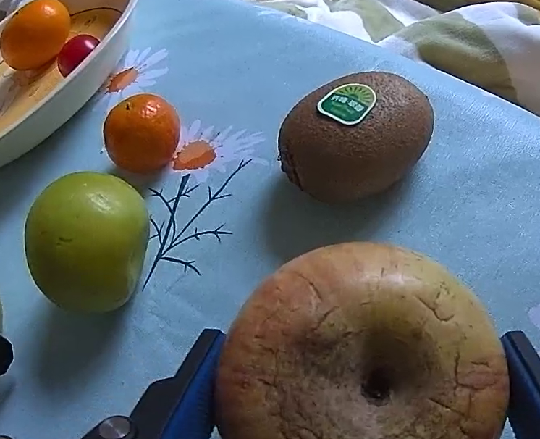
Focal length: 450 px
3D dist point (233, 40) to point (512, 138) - 17.2 cm
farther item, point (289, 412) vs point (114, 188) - point (114, 188)
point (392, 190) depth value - 17.3 cm
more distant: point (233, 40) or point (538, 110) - point (538, 110)
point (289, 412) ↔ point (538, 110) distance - 42.6 cm
